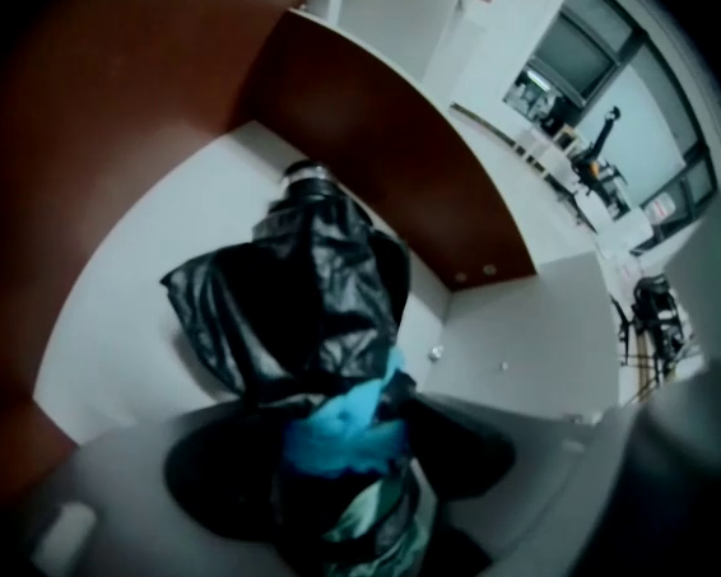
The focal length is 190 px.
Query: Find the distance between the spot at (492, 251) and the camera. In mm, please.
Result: Around 152 millimeters
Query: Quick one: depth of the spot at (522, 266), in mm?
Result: Around 146 millimeters
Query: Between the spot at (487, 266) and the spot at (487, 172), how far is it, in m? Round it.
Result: Around 0.09 meters
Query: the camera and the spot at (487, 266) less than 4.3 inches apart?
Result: No
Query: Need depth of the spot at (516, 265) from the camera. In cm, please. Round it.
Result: Around 15 centimeters
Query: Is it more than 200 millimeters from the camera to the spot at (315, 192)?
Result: No
